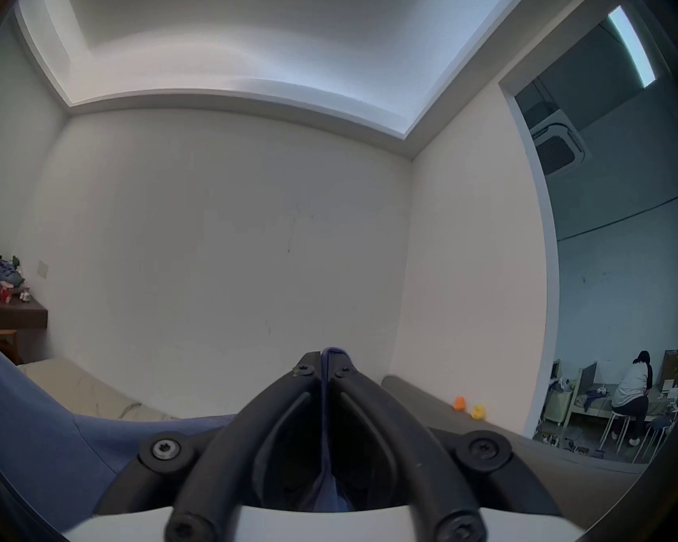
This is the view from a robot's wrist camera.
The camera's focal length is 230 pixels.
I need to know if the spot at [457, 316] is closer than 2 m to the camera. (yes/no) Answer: yes
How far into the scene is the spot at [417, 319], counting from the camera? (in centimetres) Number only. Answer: 105.7
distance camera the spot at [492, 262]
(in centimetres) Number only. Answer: 68.2
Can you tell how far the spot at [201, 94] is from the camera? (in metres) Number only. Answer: 0.981
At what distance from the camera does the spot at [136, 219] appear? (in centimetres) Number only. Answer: 91.6
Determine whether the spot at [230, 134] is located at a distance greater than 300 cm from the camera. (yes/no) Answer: no
